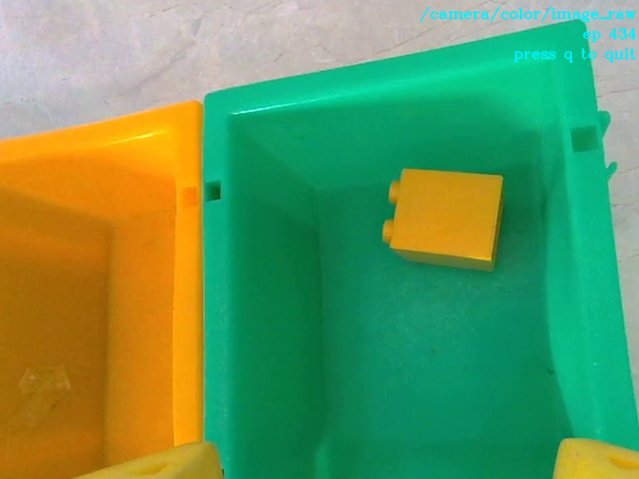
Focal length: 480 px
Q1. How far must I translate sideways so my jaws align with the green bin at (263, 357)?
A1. 4.2 cm left.

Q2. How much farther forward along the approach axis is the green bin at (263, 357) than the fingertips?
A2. 6.9 cm.

